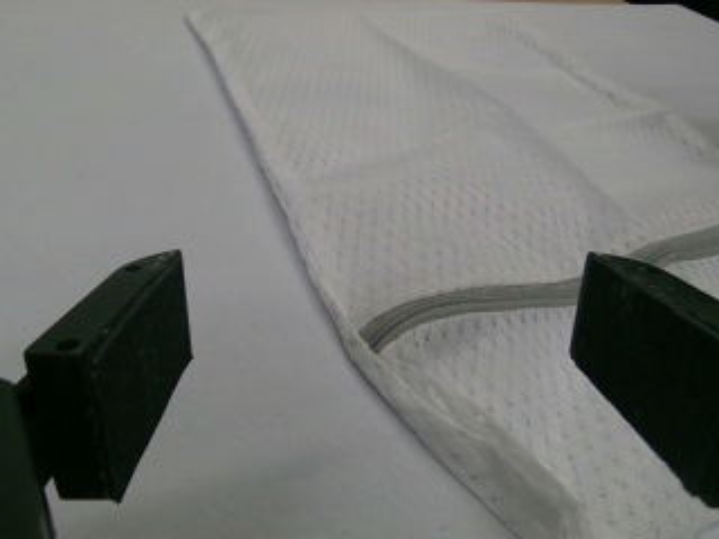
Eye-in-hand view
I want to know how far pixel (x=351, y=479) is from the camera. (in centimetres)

15.0 cm

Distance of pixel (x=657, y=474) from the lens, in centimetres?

16.7 cm

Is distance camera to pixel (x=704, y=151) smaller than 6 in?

no

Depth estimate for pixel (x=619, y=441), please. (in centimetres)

17.4 cm

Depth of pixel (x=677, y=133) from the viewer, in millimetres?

350 mm

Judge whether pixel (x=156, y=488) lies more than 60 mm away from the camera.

yes

